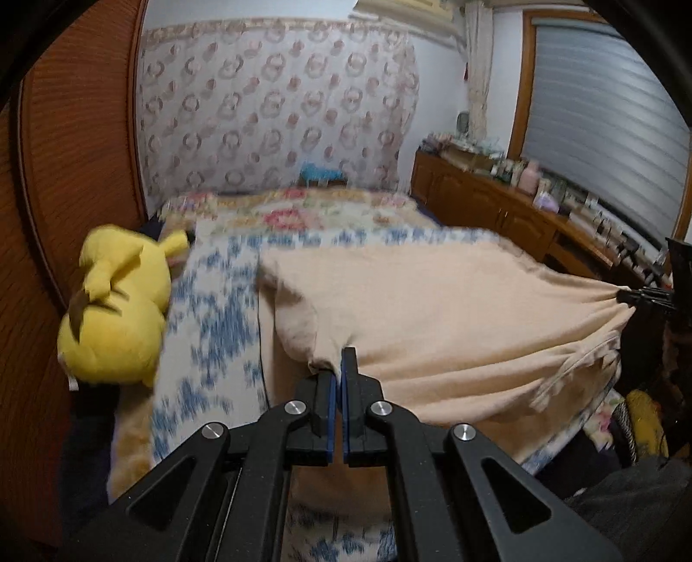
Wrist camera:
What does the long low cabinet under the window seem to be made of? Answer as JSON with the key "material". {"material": "wood"}
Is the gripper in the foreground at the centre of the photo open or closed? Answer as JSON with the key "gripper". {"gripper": "closed"}
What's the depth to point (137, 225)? 0.91 m
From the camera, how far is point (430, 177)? 1.96 m
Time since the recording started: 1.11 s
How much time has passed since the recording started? 1.11 s have passed since the recording started.
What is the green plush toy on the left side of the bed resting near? The plush toy is yellow, not green, and it is next to the brown slatted doors.
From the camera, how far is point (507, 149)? 1.53 m
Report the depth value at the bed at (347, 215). 1.23 m
